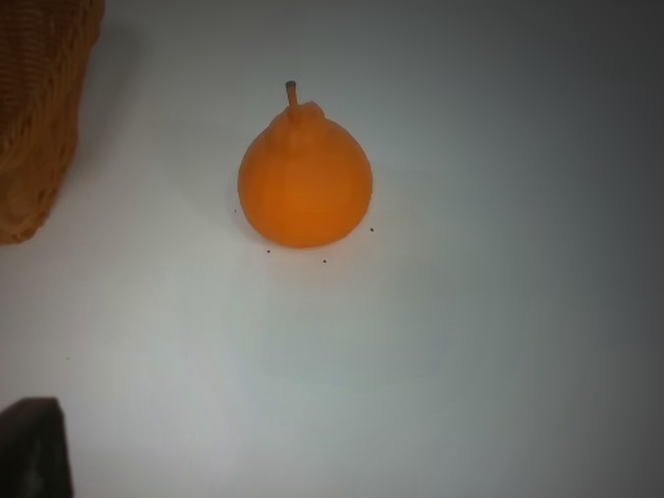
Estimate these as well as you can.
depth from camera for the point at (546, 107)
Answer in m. ~0.553m
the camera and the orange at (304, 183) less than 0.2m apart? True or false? False
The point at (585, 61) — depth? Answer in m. ~0.590m
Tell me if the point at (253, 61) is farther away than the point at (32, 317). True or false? True
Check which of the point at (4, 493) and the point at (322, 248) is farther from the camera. The point at (322, 248)
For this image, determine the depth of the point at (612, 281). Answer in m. ~0.436m
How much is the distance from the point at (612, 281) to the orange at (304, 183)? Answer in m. ~0.213m
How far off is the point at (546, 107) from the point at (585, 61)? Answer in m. ~0.079m
